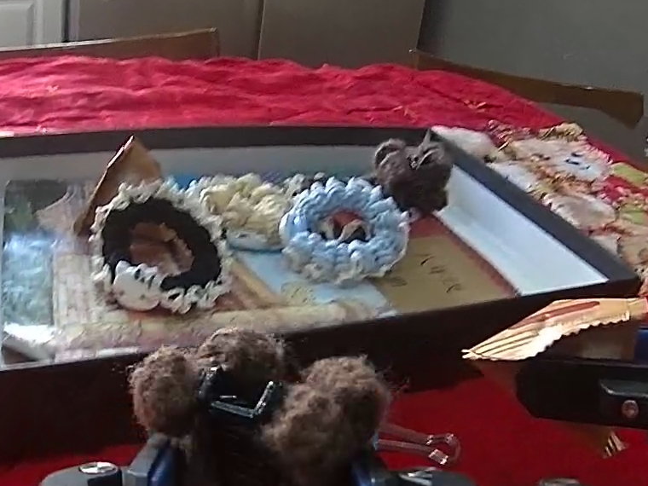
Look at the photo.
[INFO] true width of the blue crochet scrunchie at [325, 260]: 0.066 meters.
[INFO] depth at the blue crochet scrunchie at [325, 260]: 0.306 meters.
